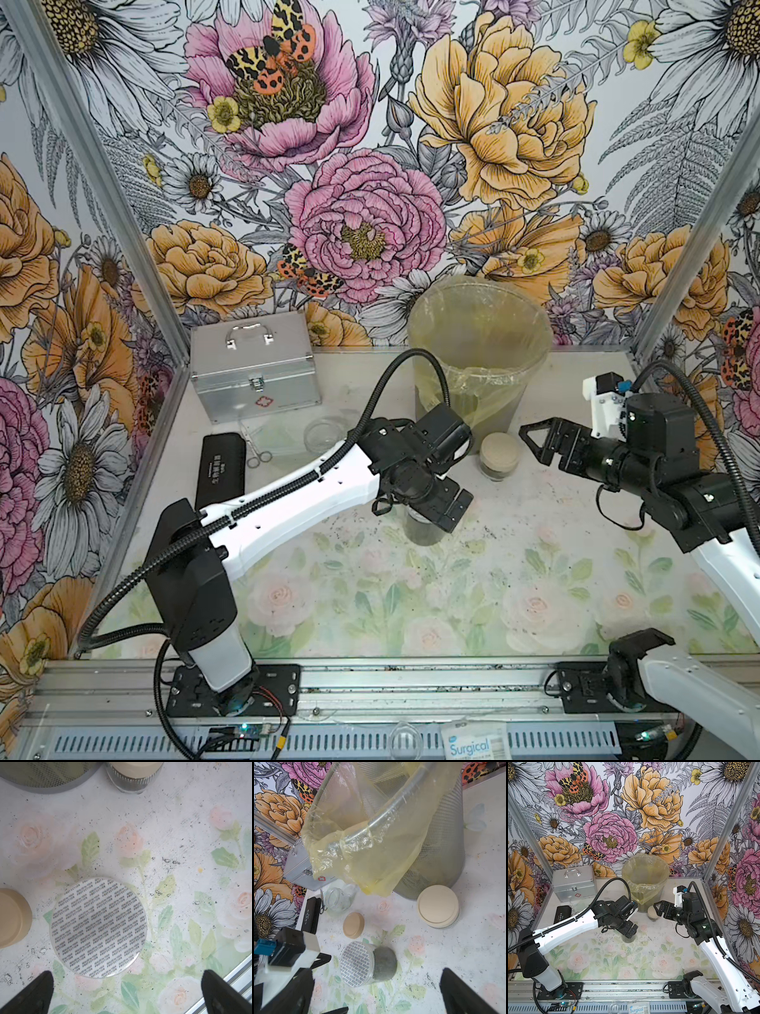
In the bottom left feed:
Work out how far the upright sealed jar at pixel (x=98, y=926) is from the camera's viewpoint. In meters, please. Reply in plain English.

The depth of the upright sealed jar at pixel (x=98, y=926) is 0.133m.

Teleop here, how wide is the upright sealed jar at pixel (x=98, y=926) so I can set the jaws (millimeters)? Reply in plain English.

The upright sealed jar at pixel (x=98, y=926) has a width of 83mm.

